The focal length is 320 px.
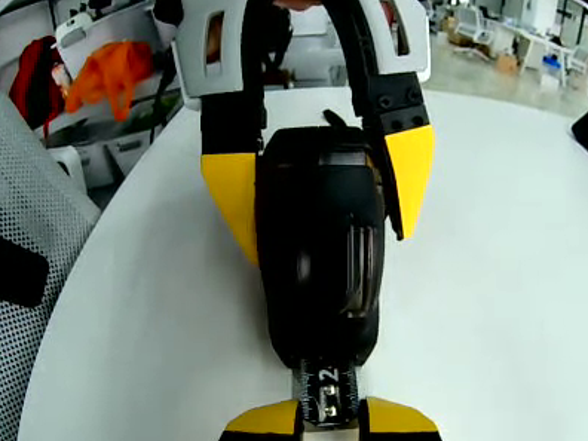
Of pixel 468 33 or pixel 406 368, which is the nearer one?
pixel 406 368

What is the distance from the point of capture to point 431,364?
131 mm

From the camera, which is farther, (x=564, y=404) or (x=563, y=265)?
(x=563, y=265)

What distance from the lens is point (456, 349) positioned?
0.134m

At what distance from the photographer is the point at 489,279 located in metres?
0.161

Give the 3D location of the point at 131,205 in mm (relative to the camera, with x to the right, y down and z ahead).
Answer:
(-146, -15, 256)

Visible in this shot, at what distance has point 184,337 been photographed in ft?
0.513

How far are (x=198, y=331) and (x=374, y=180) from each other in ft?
0.397

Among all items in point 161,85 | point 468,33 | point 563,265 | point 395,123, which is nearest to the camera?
point 395,123

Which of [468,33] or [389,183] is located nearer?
[389,183]

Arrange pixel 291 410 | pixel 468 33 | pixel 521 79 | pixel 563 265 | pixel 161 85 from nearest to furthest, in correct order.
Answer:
1. pixel 291 410
2. pixel 563 265
3. pixel 161 85
4. pixel 521 79
5. pixel 468 33

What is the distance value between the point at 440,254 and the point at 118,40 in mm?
1259

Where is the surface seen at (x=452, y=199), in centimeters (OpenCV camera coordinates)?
(11.9, -1.7, 21.7)

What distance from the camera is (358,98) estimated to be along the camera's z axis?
0.116m

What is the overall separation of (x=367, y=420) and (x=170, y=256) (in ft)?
0.549

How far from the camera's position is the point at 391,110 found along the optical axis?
0.364 ft

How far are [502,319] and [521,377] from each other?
0.036 meters

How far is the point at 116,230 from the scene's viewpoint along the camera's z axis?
0.232 m

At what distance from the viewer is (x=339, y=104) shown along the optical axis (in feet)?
1.253

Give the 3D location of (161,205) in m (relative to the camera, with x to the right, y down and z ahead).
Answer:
(-0.112, -0.014, 0.249)

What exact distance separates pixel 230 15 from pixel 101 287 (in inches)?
7.35

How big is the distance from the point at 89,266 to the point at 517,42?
4705 millimetres

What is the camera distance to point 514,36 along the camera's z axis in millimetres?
2855
